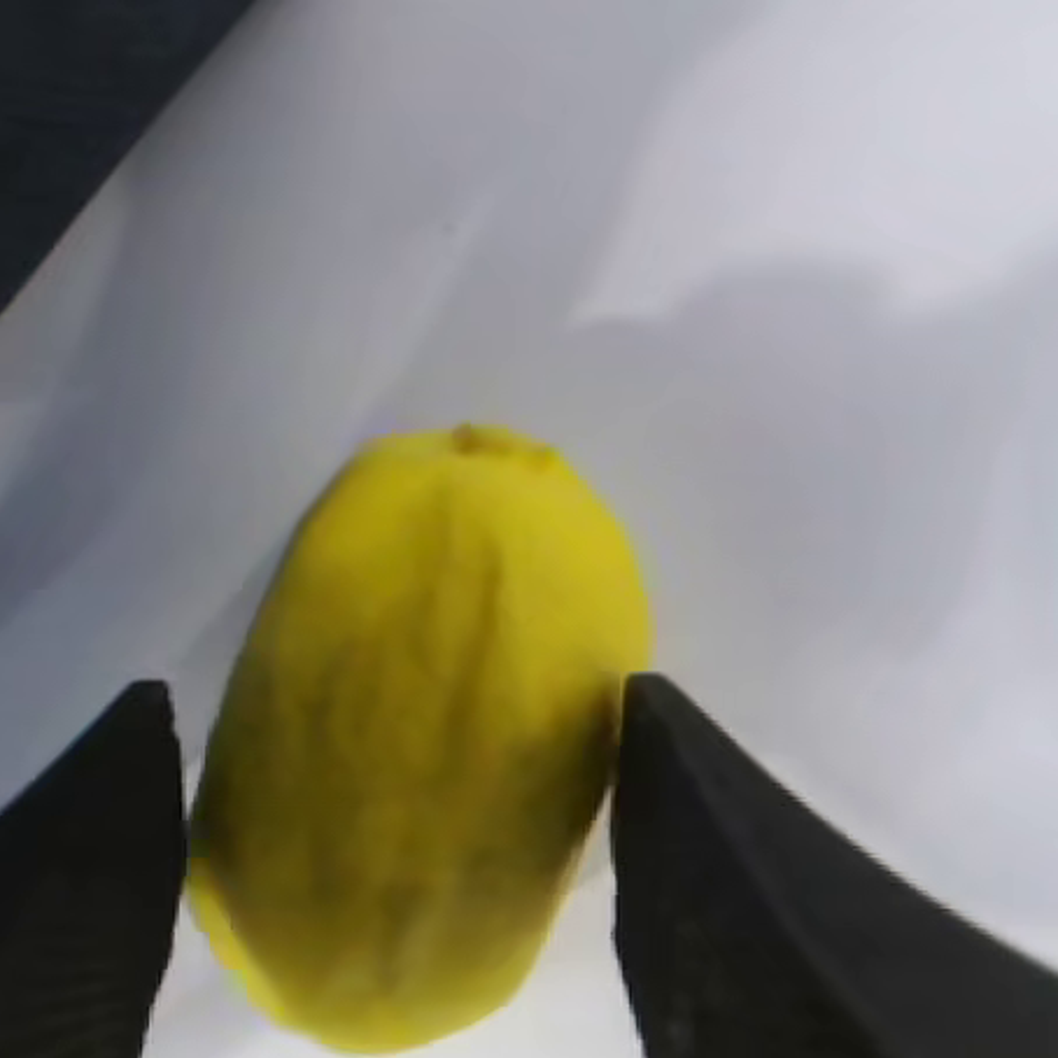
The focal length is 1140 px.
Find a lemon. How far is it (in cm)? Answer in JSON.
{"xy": [420, 746], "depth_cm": 10.8}
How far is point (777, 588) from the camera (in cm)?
14.0
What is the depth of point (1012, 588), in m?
0.132
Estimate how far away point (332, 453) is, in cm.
16.1
